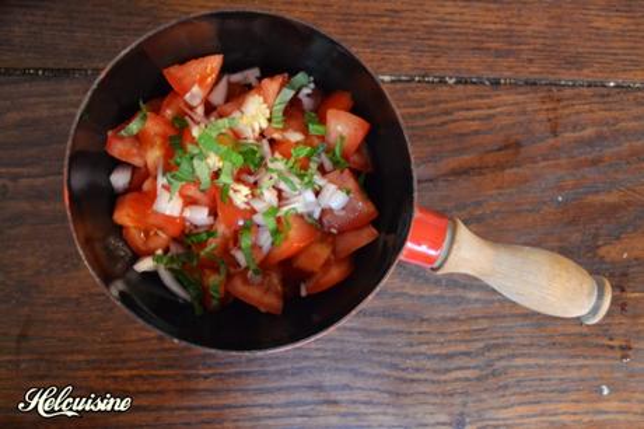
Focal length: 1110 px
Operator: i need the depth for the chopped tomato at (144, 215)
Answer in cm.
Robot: 60.6 cm
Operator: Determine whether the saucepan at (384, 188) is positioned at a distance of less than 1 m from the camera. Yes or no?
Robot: Yes
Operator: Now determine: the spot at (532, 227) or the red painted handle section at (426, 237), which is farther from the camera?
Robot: The spot at (532, 227)
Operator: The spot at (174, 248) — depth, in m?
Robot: 0.615 m
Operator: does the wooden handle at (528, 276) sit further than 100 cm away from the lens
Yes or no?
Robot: No
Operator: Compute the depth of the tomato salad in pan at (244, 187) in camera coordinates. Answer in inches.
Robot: 23.7 in
